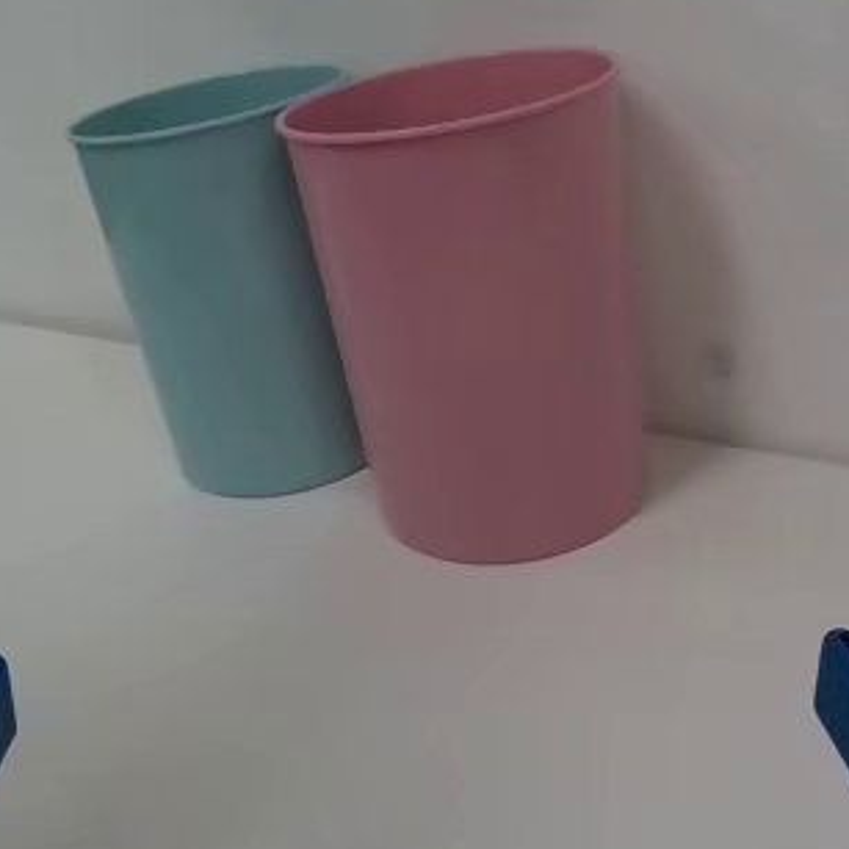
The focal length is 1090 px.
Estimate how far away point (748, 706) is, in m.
0.42
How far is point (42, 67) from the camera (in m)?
0.85
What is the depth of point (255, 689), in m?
0.49
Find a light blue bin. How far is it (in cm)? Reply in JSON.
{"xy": [200, 214], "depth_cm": 56.6}
